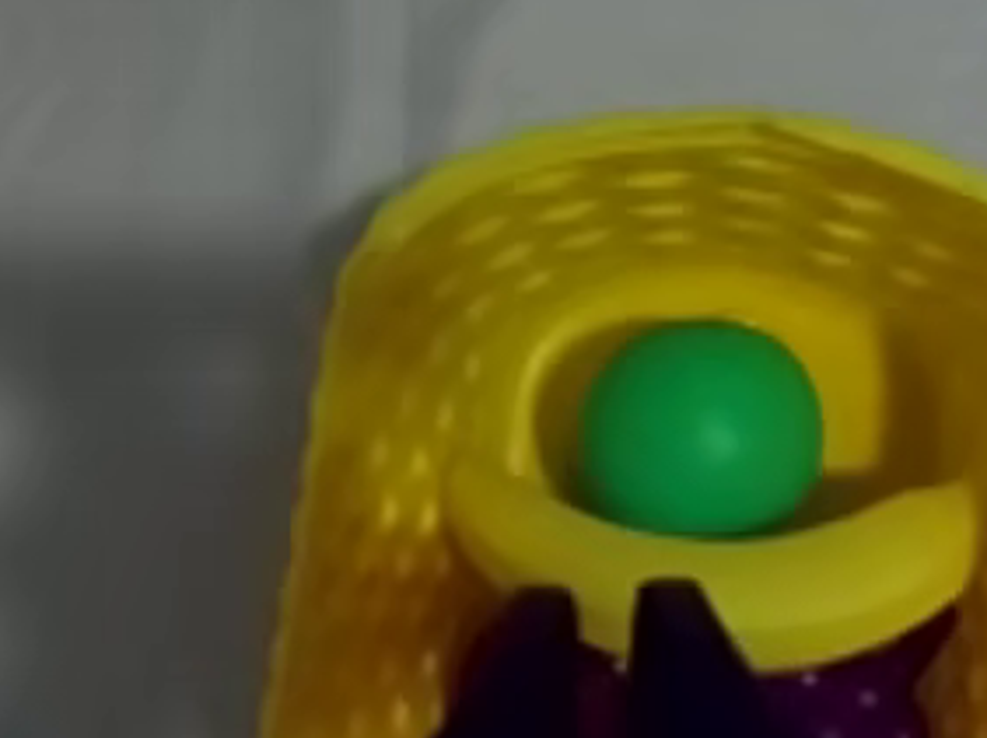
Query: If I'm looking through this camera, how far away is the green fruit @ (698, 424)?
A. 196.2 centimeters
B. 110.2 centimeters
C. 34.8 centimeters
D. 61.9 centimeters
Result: C.
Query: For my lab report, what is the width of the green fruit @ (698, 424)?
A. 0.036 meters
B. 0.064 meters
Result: B.
